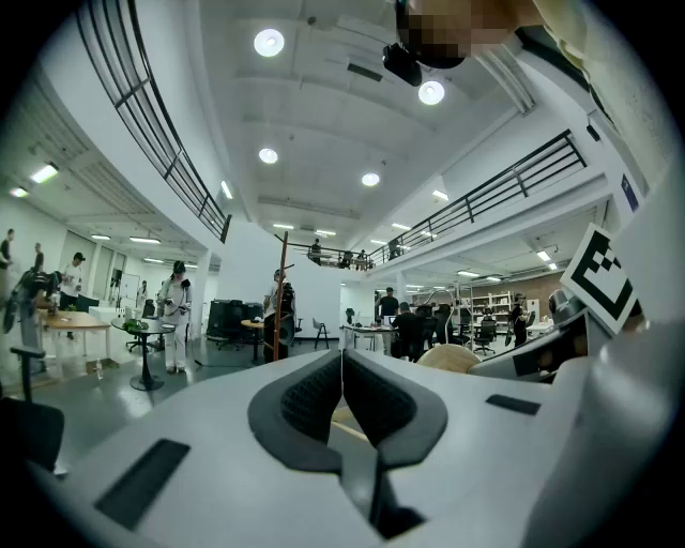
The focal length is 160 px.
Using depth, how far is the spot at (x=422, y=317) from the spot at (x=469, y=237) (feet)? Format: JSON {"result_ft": 8.3}
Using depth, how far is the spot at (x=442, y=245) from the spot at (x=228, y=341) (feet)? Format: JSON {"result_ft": 20.7}
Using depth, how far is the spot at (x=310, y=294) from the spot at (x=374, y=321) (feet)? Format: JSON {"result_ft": 9.2}
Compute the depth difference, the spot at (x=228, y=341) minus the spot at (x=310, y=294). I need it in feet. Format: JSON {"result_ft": -6.4}
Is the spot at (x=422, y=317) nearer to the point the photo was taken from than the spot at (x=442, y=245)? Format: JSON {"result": true}
